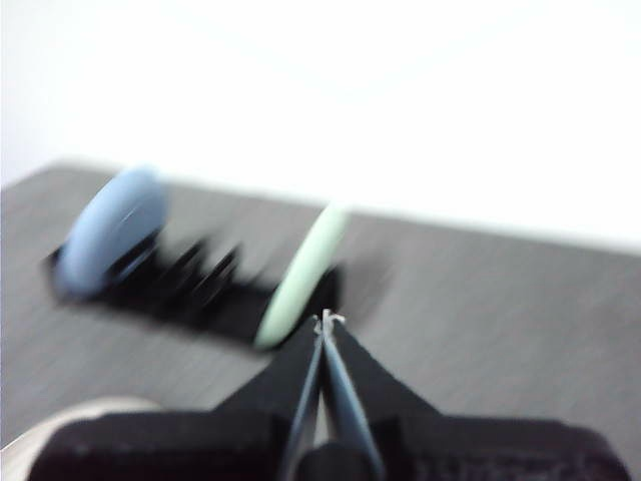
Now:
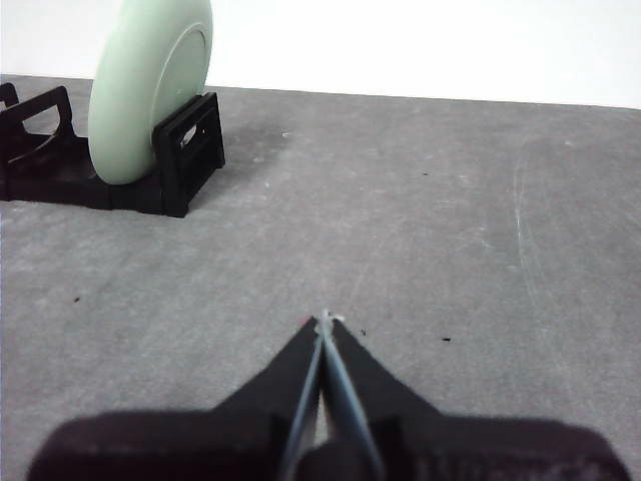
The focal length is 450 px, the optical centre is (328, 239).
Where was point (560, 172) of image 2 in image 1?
[617, 348]
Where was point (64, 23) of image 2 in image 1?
[222, 151]
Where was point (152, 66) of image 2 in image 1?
[306, 287]
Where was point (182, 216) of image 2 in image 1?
hidden
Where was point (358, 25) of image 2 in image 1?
[455, 173]
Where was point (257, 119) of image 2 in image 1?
[365, 252]
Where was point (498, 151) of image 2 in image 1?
[566, 314]
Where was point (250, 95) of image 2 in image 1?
[360, 219]
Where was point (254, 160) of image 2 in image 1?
[362, 305]
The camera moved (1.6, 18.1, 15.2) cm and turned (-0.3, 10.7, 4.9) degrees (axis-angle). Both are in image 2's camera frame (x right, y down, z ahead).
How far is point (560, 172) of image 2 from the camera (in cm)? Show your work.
Match in image 1: (617, 348)
Lens distortion: small
Without the rotation = (617, 348) rotated by (0.3, -10.7, -4.9) degrees = (517, 316)
Disparity in y = 316 - 172 = 144 px
Pixels from centre = 316 - 239 = 77 px
Depth = (focal length × move down - pixels from centre × move ahead) / disparity = (450 × 18.1 - 77 × 15.2) / 144 = (8145 - 1170.4) / 144 = 6974.6 / 144 = 48.4 cm
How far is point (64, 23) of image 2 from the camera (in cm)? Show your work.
Match in image 1: (222, 151)
Lens distortion: small
Without the rotation = (222, 151) rotated by (0.3, -10.7, -4.9) degrees = (120, 156)
Disparity in y = 156 - 23 = 133 px
Pixels from centre = 156 - 239 = -83 px
Depth = (focal length × move down - pixels from centre × move ahead) / disparity = (450 × 18.1 - (-83) × 15.2) / 133 = (8145 - (-1261.6)) / 133 = 9406.6 / 133 = 70.7 cm
